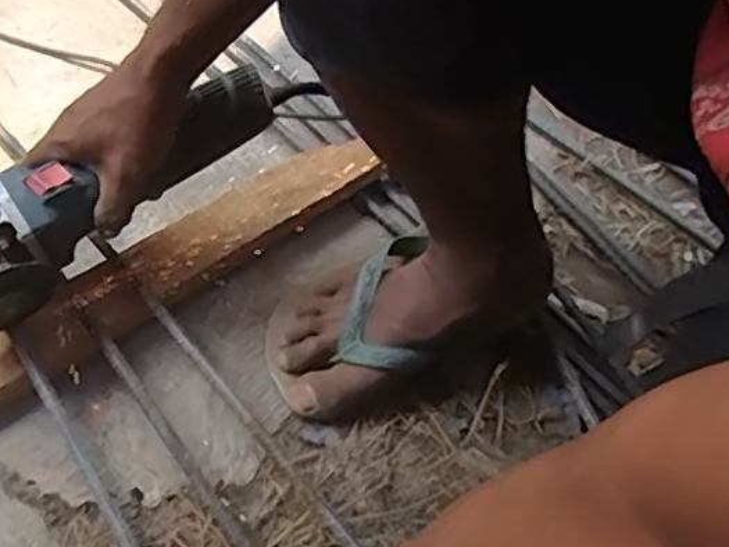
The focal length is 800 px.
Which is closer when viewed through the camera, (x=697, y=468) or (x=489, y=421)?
(x=697, y=468)

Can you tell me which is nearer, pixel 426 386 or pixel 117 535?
pixel 117 535

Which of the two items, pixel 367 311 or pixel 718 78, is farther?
pixel 367 311

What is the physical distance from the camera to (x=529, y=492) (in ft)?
1.033

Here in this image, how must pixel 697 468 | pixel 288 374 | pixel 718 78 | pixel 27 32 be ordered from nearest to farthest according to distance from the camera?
pixel 697 468
pixel 718 78
pixel 288 374
pixel 27 32

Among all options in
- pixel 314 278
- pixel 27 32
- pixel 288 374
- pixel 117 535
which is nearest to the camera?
pixel 117 535

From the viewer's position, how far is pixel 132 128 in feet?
1.694

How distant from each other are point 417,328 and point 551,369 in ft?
0.507

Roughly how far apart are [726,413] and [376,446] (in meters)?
0.411

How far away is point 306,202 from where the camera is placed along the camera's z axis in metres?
0.714

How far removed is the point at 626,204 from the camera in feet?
2.871

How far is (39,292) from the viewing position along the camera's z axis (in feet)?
1.759

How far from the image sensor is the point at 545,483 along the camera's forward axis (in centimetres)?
31.0

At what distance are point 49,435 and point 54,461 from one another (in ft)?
0.069

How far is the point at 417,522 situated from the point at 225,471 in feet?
0.468

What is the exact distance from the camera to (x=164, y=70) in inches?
20.21

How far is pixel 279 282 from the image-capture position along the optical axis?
697mm

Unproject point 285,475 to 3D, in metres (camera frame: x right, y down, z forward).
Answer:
(-0.059, 0.147, 0.590)

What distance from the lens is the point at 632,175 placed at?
0.920 meters

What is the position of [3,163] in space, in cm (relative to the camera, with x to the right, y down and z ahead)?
(-34.5, -10.5, 73.0)

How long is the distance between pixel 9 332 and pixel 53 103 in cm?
31.7

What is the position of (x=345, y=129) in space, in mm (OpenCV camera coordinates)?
(-21, -147, 811)

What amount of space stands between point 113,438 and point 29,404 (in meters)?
0.067
